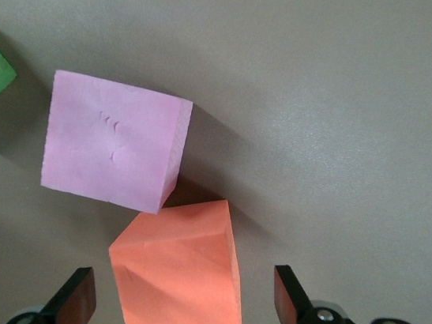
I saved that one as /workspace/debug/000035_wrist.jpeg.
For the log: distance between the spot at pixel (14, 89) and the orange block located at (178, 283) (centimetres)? ~17.0 cm
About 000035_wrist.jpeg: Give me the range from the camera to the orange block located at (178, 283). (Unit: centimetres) ~15.8 cm
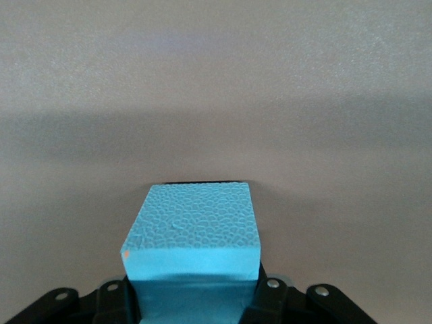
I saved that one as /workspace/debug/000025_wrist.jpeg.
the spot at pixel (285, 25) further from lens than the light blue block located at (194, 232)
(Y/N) Y
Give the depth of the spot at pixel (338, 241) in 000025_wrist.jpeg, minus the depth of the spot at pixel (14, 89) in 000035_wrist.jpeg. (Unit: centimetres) -2.9 cm
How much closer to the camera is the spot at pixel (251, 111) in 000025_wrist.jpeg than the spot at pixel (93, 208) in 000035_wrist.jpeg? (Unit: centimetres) 6.1 cm
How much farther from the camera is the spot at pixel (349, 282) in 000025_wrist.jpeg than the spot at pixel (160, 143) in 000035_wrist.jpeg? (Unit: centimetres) 3.5 cm
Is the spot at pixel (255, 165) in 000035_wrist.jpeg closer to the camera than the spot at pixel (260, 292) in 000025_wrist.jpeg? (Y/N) N
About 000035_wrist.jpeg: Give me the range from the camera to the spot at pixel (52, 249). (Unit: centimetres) ~22.1 cm
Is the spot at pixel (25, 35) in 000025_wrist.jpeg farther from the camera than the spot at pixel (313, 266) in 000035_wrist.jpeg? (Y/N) N
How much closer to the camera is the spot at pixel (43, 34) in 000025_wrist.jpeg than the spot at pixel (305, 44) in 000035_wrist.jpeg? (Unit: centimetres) 4.6 cm
